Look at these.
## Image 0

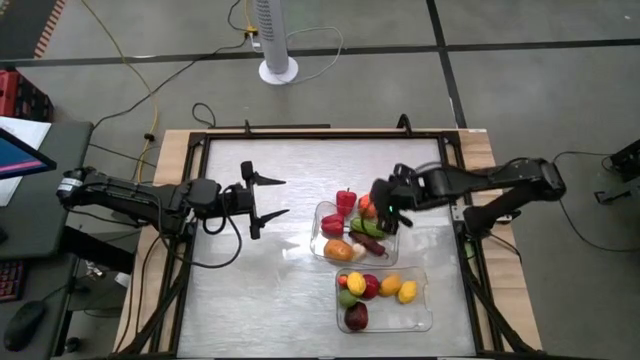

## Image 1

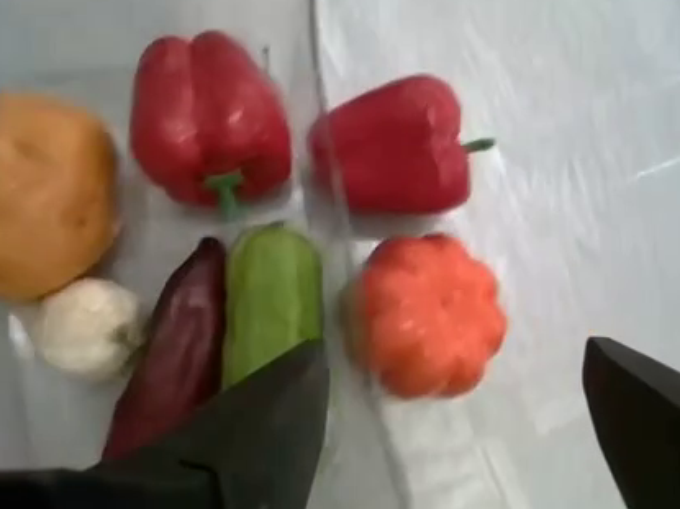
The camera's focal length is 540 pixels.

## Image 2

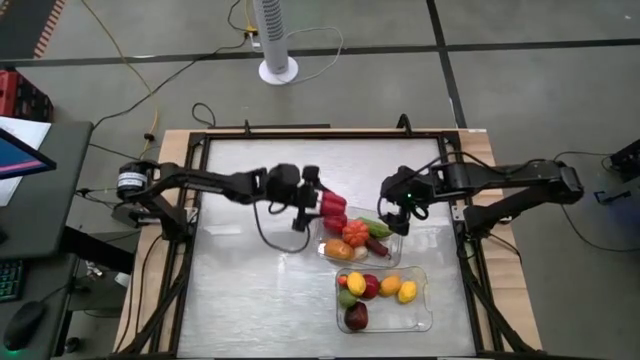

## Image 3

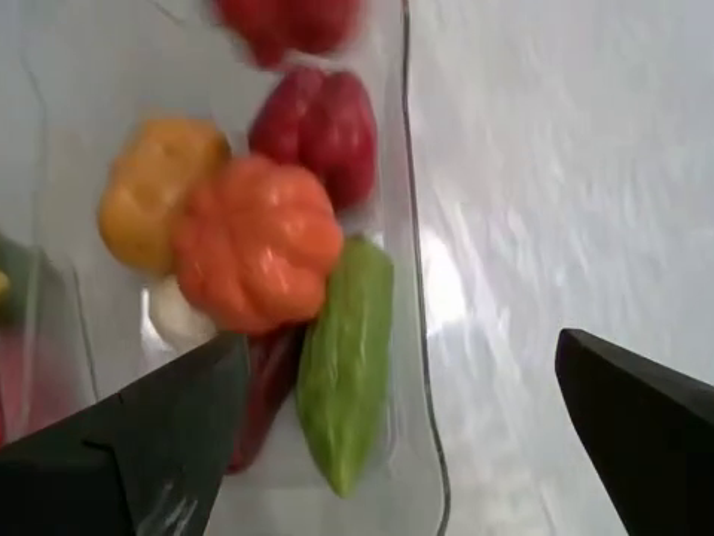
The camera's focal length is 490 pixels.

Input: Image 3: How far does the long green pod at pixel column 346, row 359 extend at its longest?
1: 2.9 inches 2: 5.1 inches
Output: 2: 5.1 inches
